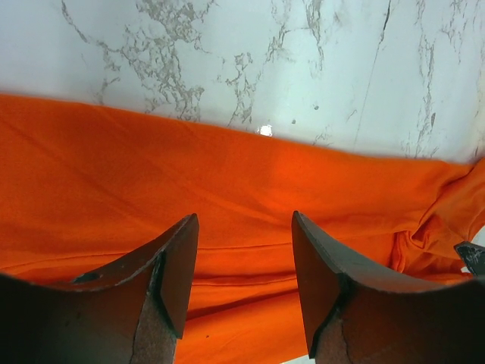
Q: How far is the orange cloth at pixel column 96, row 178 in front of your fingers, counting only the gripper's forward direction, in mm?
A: 19
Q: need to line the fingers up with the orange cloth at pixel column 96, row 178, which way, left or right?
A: left
